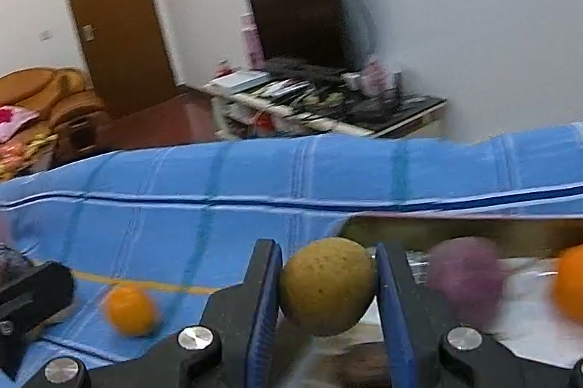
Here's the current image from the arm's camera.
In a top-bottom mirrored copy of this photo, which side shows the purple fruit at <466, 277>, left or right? right
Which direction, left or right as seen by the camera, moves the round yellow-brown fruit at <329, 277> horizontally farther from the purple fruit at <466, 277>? left
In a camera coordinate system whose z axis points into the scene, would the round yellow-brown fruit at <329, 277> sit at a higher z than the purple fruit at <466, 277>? no
